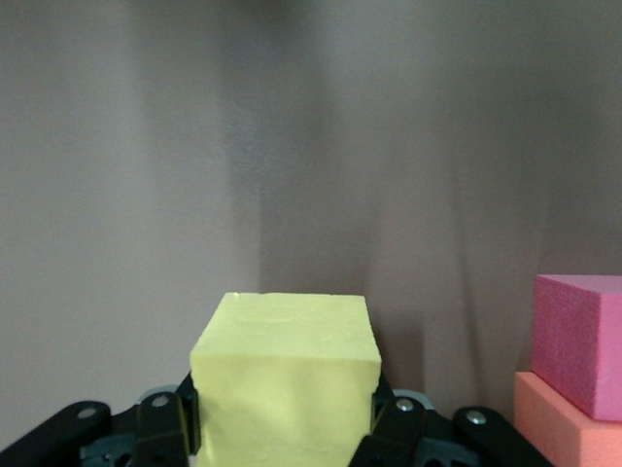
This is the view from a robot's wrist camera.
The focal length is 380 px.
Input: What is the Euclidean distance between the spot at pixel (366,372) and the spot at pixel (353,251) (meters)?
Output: about 0.115 m
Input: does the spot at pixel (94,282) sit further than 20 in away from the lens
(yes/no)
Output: no
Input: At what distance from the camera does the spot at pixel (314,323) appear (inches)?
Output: about 5.6 in
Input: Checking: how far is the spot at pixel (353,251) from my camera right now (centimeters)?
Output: about 23.1 cm
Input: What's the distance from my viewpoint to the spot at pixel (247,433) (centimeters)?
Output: about 12.7 cm
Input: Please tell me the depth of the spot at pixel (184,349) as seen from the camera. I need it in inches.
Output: about 9.3 in
